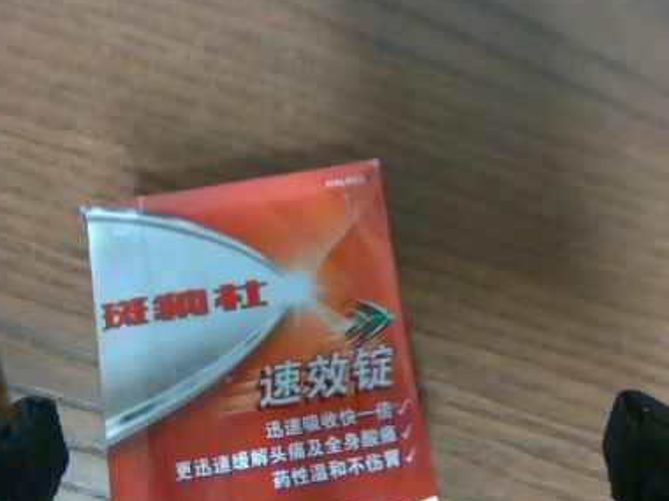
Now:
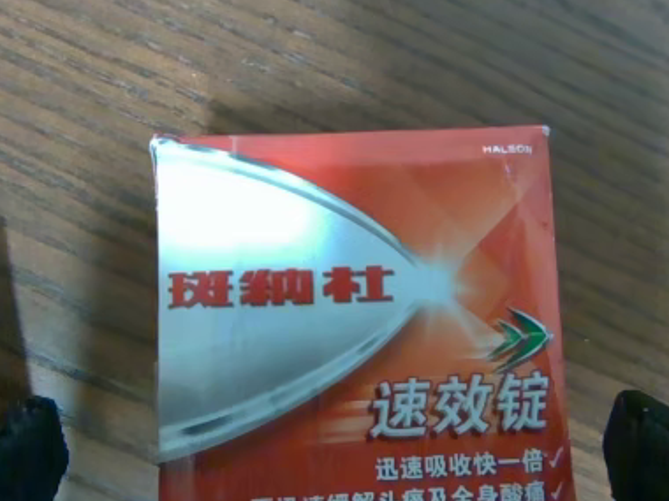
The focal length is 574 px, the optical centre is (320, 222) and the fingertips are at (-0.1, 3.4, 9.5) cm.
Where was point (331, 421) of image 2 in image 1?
[229, 398]
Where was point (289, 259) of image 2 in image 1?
[187, 282]
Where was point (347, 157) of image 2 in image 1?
[225, 202]
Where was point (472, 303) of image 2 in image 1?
[327, 299]
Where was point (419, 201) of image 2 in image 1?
[281, 228]
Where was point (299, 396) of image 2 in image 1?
[203, 383]
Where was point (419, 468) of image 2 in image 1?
[299, 426]
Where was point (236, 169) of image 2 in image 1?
[144, 221]
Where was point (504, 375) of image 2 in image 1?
[356, 349]
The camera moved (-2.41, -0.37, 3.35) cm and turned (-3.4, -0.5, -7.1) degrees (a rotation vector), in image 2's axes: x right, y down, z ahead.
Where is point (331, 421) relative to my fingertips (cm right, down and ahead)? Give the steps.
Same point in image 1: (229, 398)
Lens distortion: small
Corrected for the turn = (229, 398) rotated by (3.4, 0.5, 7.1) degrees = (217, 349)
Shift in x = 217 − 331 = -114 px
Pixels from centre = 217 − 320 = -103 px
Depth = (focal length × move right − pixels from centre × move ahead) / shift = (574 × (-2.41) − (-103) × 3.35) / (-114) = (-1383.34 − (-345.05)) / (-114) = -1038.29 / (-114) = 9.1 cm
Right of the camera = (x − centre x) × depth / focal length = (331 − 320) × 9.1 / 574 = 0.2 cm
Down from the camera = (y − centre y) × depth / focal length = (421 − 222) × 9.1 / 574 = 3.2 cm
Offset = (right, down, depth) − fingertips = (0.2, 3.2, 9.1) − (-0.1, 3.4, 9.5) = (0.3, -0.2, -0.4) cm
If I closed now, would that point be between the fingertips? yes
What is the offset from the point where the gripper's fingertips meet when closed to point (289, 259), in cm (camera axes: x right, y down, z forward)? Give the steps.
Same point in image 1: (187, 282)
Lens distortion: small
Corrected for the turn = (187, 282) rotated by (3.4, 0.5, 7.1) degrees = (188, 231)
Shift in x = 188 − 289 = -101 px
Pixels from centre = 188 − 320 = -132 px
Depth = (focal length × move right − pixels from centre × move ahead) / shift = (574 × (-2.41) − (-132) × 3.35) / (-101) = (-1383.34 − (-442.2)) / (-101) = -941.14 / (-101) = 9.3 cm
Right of the camera = (x − centre x) × depth / focal length = (289 − 320) × 9.3 / 574 = -0.5 cm
Down from the camera = (y − centre y) × depth / focal length = (259 − 222) × 9.3 / 574 = 0.6 cm
Offset = (right, down, depth) − fingertips = (-0.5, 0.6, 9.3) − (-0.1, 3.4, 9.5) = (-0.4, -2.8, -0.2) cm
If I closed now, would that point be between the fingertips? no
